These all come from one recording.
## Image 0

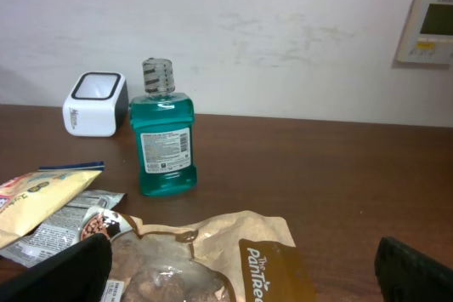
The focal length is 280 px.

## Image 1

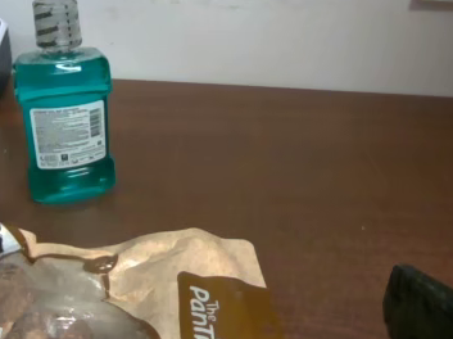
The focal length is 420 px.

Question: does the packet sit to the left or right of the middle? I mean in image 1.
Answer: left

